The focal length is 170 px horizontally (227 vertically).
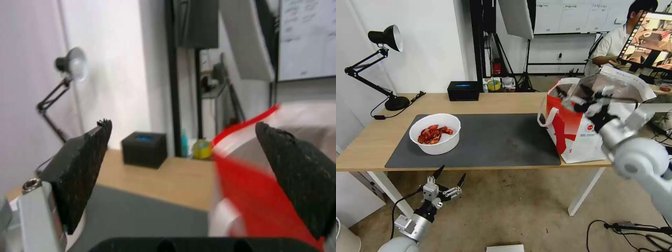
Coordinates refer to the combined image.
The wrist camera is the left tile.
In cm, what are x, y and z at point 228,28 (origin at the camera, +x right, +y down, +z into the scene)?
(60.7, -74.1, 170.7)

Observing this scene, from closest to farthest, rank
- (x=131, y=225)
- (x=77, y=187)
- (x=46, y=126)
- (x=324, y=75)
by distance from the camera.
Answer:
(x=77, y=187) → (x=131, y=225) → (x=46, y=126) → (x=324, y=75)

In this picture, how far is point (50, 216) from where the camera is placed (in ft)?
0.21

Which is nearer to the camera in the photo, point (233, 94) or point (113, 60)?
point (113, 60)

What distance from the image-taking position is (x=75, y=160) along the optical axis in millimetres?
86

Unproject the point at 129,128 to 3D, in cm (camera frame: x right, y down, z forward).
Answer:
(-22.3, 0.9, 96.5)

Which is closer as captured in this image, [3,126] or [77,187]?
[77,187]

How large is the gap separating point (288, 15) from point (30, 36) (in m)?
2.69

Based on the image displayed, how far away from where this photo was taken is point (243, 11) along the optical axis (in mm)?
1406

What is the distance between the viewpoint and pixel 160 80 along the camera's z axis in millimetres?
957

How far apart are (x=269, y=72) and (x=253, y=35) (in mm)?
272

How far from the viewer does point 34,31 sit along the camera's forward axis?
3.346 ft

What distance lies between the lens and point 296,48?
2.18 m

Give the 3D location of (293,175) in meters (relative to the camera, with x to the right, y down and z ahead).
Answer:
(0.067, 0.019, 0.089)

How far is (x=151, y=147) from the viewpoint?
2.514 feet

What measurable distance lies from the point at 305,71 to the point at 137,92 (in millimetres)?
2354

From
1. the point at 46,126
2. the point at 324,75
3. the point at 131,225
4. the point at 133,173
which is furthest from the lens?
the point at 324,75

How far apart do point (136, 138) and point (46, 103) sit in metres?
0.53

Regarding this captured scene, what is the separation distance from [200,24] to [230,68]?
6.104 ft

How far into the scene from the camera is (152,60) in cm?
88.3

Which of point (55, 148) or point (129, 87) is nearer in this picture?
point (129, 87)

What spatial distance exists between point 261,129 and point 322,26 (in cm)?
278.0

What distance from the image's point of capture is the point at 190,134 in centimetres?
130.1
